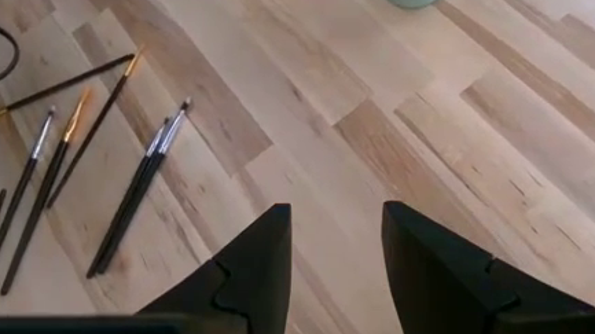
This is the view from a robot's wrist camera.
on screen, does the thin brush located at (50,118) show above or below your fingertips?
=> The thin brush located at (50,118) appears above the fingertips in the frame.
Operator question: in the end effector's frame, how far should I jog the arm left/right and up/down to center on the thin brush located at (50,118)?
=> To center the thin brush located at (50,118) on the tool axis, the gripper moves 23.8 cm to the left and 6.6 cm down.
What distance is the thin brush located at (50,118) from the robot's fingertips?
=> Something like 37.8 cm.
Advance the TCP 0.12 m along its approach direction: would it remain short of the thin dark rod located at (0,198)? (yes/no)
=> yes
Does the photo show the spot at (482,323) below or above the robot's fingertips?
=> The spot at (482,323) appears below the robot's fingertips in the photo.
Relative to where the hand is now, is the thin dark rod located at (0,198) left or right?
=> Left, judging by the image.
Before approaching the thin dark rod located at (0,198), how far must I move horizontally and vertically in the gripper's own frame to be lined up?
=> It's 26.8 cm to the left and 12.3 cm down in the gripper's frame.
